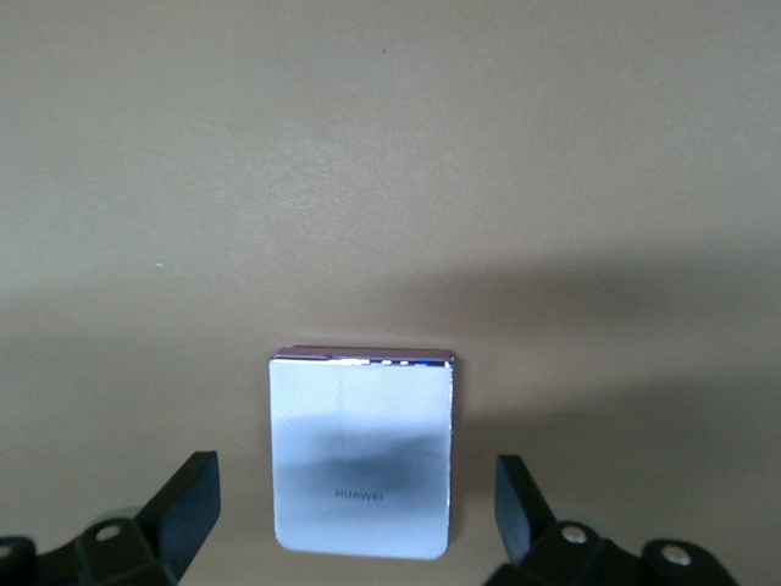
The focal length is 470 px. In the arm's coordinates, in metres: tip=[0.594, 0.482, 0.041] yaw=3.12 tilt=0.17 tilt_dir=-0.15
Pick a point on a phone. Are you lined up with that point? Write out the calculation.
Phone: pixel (361, 451)
Going straight down, the gripper lands at: (376, 439)
Offset right in the picture ≈ -0.006 m
Offset up in the picture ≈ -0.005 m
Picture right, in the arm's axes = (cos(yaw), sin(yaw)) = (cos(3.12), sin(3.12)) = (-1.000, 0.022)
Picture up, in the arm's axes = (-sin(yaw), cos(yaw)) = (-0.022, -1.000)
Move = offset right * picture right + offset up * picture up = -0.006 * (-1.000, 0.022) + (-0.005) * (-0.022, -1.000) = (0.006, 0.005) m
New position = tip + move = (0.594, 0.482) + (0.006, 0.005) = (0.600, 0.487) m
Length of the move = sqrt(0.006^2 + 0.005^2) = 0.008 m
Lined up (within 0.02 m)? 0.008 < 0.02, so yes
